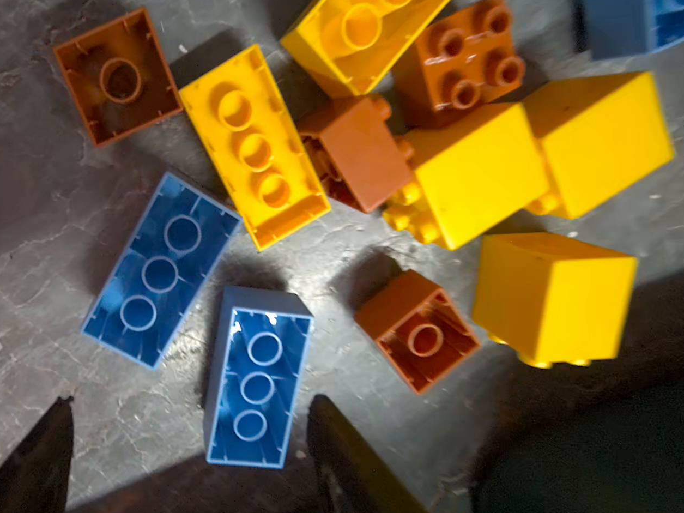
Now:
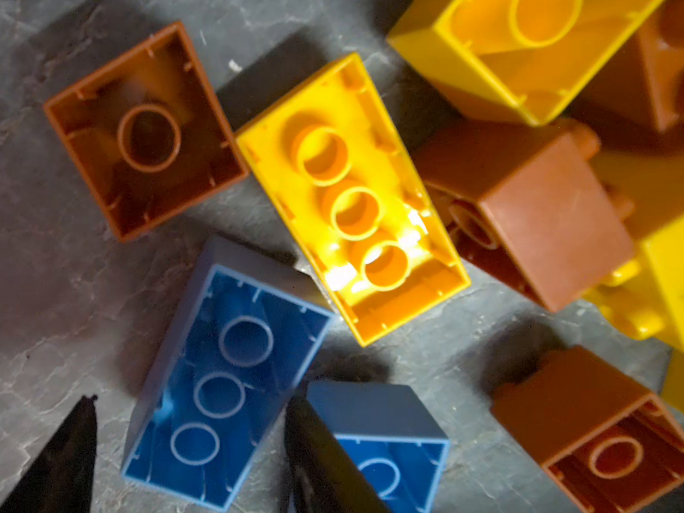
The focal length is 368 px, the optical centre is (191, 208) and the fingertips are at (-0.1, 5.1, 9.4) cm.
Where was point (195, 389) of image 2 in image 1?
[143, 269]
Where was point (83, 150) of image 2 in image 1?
[76, 82]
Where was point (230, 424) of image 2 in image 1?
[165, 302]
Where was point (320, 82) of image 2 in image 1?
[234, 60]
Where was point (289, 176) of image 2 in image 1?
[214, 125]
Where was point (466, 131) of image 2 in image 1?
[327, 104]
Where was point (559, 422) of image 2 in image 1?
[389, 314]
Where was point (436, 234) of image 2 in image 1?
[310, 176]
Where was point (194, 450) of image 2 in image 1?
[137, 318]
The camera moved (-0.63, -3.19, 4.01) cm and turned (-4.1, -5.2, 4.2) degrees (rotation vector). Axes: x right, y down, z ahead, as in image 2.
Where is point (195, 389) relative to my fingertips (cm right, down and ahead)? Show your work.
Match in image 1: (143, 269)
Lens distortion: small
Without the rotation = (143, 269) rotated by (4.1, 5.2, -4.2) degrees = (180, 244)
Parallax in y = 244 − 389 = -145 px
Pixels from centre = 244 − 208 = 36 px
Depth = (focal length × move down − pixels from centre × move ahead) ÷ parallax = (368 × (-3.19) − 36 × 4.01) ÷ (-145) = (-1173.92 − 144.36) ÷ (-145) = -1318.28 ÷ (-145) = 9.1 cm
Right of the camera ≈ 0.1 cm
Down from the camera ≈ 4.2 cm
Offset = (right, down, depth) − fingertips = (0.1, 4.2, 9.1) − (-0.1, 5.1, 9.4) = (0.2, -0.9, -0.3) cm
Would the fingertips close on that exact spot? yes
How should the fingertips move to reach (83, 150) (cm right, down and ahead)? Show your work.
Match in image 1: (76, 82)
Lens distortion: small, but non-square pixels can throw off triangulation
Estimated depth ≈ 8.0 cm
Right of the camera = (x − centre x) × depth ÷ focal length = (83 − 191) × 8.0 ÷ 368 = -2.3 cm
Down from the camera = (y − centre y) × depth ÷ focal length = (150 − 208) × 8.0 ÷ 368 = -1.3 cm
Offset = (right, down, depth) − fingertips = (-2.3, -1.3, 8.0) − (-0.1, 5.1, 9.4) = (-2.2, -6.4, -1.4) cm
Would the fingertips close on that exact spot? no
